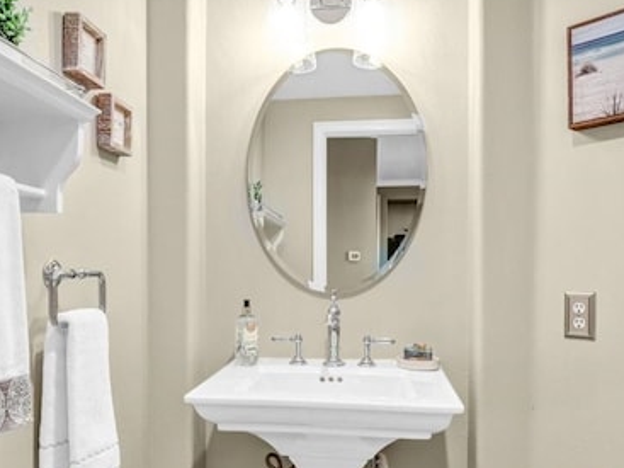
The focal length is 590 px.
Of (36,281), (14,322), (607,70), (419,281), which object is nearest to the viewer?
(14,322)

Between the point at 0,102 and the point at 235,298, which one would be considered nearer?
the point at 0,102

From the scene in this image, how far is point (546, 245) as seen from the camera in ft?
5.97

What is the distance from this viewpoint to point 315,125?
2.14m

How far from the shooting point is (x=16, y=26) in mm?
1032

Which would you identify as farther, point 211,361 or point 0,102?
point 211,361

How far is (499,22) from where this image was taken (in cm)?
192

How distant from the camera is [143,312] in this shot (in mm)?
1906

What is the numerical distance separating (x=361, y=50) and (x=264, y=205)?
25.1 inches

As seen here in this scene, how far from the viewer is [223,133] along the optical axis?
2.14 metres

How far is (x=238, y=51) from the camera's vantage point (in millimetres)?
2149

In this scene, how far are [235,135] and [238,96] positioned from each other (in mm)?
139

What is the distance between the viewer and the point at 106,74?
1.67 metres

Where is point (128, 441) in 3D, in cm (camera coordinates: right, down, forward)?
(-57, 64, 174)

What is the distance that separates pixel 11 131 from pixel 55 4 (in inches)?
18.0

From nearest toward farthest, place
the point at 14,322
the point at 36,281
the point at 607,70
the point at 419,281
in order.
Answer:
the point at 14,322, the point at 36,281, the point at 607,70, the point at 419,281

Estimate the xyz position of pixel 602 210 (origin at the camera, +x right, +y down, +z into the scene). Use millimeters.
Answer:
(803, -62, 1668)

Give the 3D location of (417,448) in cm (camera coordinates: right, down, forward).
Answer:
(36, 74, 198)

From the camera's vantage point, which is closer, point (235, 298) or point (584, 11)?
point (584, 11)

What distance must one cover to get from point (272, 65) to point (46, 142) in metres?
1.15

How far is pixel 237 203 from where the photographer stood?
212 cm

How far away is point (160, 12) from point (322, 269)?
3.38 feet

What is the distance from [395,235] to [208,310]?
0.72 metres
